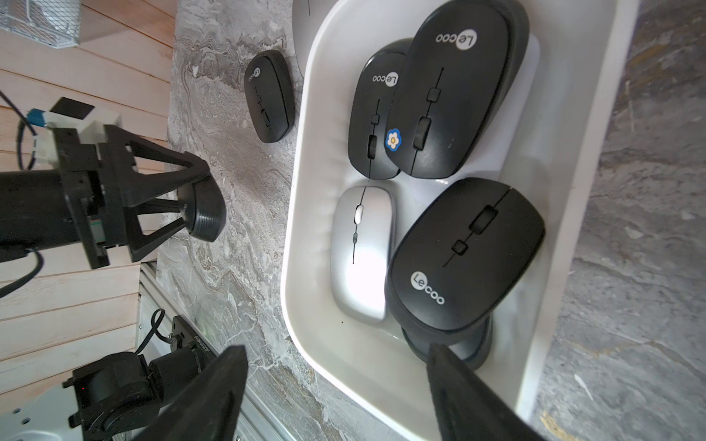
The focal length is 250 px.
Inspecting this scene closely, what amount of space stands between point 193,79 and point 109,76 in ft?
0.609

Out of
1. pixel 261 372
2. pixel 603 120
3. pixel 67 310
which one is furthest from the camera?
pixel 67 310

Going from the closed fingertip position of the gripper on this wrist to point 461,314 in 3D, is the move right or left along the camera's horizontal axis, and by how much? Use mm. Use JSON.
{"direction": "right", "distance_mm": 63}

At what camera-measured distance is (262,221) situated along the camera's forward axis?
31.7 cm

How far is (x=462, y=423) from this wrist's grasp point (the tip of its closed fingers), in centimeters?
4.3

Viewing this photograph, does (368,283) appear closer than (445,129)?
No

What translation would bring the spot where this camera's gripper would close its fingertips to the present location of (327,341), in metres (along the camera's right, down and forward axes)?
(-0.010, 0.039, 0.096)

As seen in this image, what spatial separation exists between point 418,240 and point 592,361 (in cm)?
11.9

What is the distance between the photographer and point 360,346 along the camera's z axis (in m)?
0.192

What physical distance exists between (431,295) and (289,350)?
21.7 cm

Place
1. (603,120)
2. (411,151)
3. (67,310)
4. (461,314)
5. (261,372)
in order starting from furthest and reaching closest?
(67,310) > (261,372) > (411,151) > (461,314) > (603,120)

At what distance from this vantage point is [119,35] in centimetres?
45.5

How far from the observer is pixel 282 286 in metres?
0.197

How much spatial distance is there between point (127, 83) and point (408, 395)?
0.660 meters

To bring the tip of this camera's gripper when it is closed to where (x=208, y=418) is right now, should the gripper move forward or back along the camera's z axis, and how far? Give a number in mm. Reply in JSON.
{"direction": "back", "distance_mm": 27}

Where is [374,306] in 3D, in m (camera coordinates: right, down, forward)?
(0.029, 0.069, 0.205)

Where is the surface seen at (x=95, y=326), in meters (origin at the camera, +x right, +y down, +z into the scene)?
(-0.530, 0.222, 0.537)

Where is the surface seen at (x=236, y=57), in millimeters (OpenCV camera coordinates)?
(-142, -208, 344)

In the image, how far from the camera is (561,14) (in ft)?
0.484

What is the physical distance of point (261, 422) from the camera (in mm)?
323

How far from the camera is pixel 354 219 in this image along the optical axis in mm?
206

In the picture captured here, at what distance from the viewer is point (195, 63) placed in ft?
1.364

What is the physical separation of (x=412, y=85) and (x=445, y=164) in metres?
0.047

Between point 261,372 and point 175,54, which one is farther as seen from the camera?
point 175,54

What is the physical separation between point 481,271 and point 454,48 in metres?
0.109

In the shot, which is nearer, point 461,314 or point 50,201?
point 461,314

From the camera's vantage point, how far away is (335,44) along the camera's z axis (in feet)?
0.573
